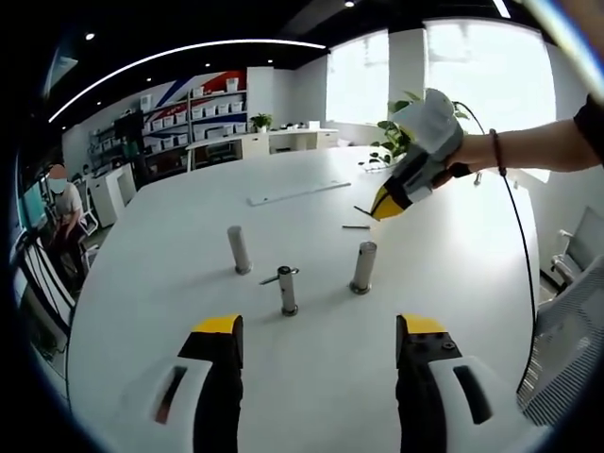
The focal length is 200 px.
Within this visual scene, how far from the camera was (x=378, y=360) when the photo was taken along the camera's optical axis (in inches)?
6.25

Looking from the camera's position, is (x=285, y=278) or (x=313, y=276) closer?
(x=285, y=278)

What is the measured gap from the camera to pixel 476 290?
0.22m

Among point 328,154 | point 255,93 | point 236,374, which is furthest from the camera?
point 255,93

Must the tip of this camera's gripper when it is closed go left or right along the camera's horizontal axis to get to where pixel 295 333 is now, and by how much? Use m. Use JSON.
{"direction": "left", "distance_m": 0.024}

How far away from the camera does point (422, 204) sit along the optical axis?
47.8 cm

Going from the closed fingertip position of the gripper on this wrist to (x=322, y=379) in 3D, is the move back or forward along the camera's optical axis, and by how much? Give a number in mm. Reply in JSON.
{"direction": "forward", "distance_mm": 29}

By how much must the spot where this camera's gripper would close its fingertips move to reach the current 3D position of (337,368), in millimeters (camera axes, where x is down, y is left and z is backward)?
(70, -16, -38)

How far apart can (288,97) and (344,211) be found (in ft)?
18.68

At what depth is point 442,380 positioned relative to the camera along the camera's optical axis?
45 millimetres

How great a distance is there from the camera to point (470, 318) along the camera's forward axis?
182 millimetres

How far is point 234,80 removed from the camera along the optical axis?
12.251 feet

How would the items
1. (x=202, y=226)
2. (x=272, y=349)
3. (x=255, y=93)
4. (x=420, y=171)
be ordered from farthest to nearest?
(x=255, y=93) > (x=202, y=226) > (x=420, y=171) > (x=272, y=349)

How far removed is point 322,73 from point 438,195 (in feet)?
15.35

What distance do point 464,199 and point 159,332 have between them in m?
0.82

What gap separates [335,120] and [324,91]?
2.838 feet

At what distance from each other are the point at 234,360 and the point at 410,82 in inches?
122.98

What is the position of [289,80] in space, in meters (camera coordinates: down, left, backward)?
(-4.214, 0.753, -4.457)

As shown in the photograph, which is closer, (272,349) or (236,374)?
(236,374)

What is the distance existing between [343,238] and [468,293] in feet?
0.74

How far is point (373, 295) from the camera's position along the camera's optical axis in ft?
0.76

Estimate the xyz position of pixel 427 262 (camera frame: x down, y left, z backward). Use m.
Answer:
(0.051, -0.175, -0.280)

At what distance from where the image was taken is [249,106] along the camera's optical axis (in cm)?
430.6

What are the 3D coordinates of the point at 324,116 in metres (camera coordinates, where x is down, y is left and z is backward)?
(-2.599, -0.186, -4.055)

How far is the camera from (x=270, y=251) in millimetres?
306

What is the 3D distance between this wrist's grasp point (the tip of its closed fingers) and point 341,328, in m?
0.09

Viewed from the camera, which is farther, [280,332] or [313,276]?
[313,276]
